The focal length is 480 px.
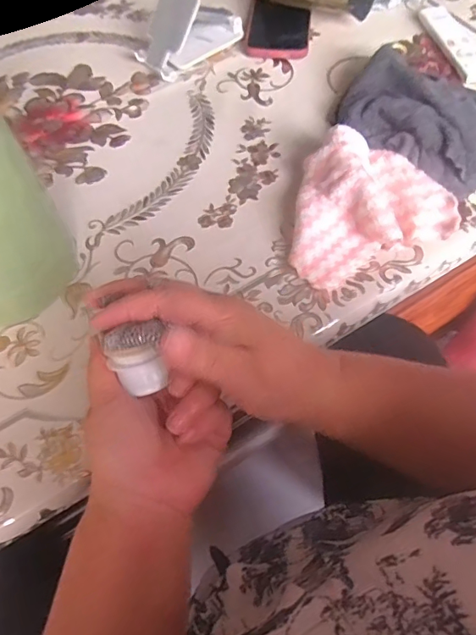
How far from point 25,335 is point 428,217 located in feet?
1.28

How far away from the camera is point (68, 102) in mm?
581

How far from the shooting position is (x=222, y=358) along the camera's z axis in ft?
0.83

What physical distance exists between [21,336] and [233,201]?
0.812 feet

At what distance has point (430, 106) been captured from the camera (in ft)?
1.71

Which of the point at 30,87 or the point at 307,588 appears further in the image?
the point at 30,87

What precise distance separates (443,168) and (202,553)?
66.6 centimetres

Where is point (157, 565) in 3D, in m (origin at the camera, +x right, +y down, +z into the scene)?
(-0.045, 0.138, 0.264)

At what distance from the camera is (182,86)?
593 millimetres

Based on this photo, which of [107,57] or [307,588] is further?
[107,57]

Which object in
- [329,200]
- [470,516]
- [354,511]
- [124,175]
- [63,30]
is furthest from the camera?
[63,30]

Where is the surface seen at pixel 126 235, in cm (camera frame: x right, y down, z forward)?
(-11.3, -8.2, 48.3)

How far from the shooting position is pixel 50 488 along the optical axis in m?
0.36

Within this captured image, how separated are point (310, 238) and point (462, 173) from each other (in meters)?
0.18

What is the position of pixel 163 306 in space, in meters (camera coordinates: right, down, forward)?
(-0.044, -0.007, 0.281)

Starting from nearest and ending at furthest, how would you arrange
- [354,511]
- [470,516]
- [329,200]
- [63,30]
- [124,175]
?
1. [470,516]
2. [354,511]
3. [329,200]
4. [124,175]
5. [63,30]

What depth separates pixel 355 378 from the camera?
0.963ft

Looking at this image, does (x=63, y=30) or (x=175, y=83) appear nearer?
(x=175, y=83)

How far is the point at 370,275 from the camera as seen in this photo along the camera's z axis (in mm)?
461

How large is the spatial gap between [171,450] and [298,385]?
86 mm

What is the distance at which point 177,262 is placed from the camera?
467mm

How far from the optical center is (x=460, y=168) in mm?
502

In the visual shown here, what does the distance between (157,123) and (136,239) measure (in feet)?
0.55
